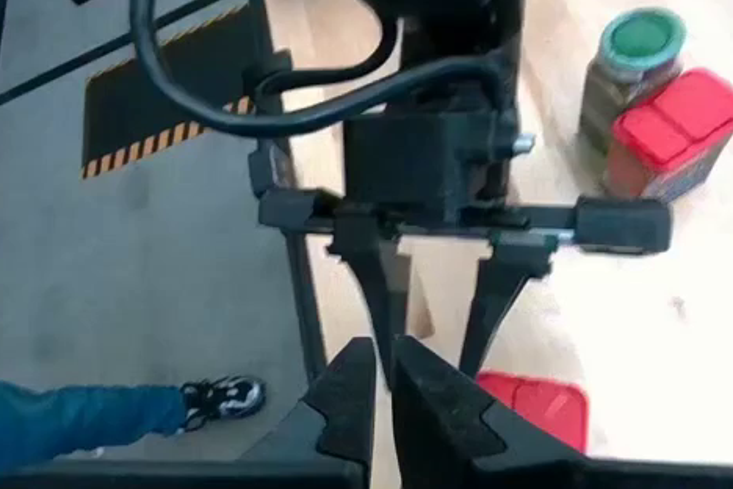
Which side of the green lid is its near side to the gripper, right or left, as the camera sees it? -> Left.
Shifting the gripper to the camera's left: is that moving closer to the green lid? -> No.
